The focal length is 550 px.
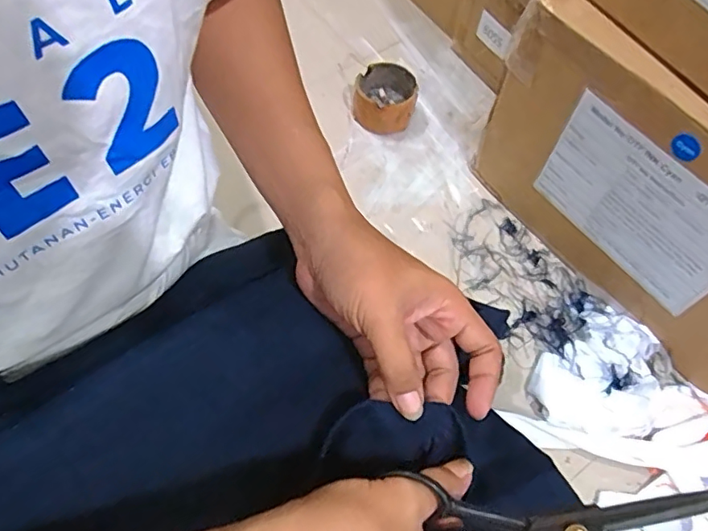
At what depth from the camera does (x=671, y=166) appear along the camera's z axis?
49.0 cm

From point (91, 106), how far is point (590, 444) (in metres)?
0.53

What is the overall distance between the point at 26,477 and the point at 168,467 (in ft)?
0.24

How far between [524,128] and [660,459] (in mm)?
369

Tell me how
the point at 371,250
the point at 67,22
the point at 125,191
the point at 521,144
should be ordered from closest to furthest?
the point at 67,22
the point at 125,191
the point at 371,250
the point at 521,144

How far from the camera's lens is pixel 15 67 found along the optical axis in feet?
0.73

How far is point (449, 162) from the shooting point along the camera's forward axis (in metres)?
0.73

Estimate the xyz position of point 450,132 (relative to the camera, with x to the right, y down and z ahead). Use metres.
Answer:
(0.134, -0.182, 0.768)

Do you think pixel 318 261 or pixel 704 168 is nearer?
pixel 318 261

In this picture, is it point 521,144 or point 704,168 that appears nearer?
point 704,168

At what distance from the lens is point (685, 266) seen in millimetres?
529

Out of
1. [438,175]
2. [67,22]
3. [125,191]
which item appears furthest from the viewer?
[438,175]

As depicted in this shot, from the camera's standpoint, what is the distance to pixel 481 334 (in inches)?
14.32

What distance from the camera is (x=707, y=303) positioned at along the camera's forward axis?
0.53 metres

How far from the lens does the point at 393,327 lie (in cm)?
32.8

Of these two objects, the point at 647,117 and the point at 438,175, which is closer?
the point at 647,117

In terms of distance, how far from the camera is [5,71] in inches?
8.65

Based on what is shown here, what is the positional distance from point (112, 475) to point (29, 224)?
148 mm

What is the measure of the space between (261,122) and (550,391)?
40.9cm

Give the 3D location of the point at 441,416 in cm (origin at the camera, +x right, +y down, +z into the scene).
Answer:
(5.5, 9.4, 34.1)

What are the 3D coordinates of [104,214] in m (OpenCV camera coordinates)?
(-0.130, -0.026, 0.292)

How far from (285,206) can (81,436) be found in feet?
0.62

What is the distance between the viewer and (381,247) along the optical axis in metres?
0.35
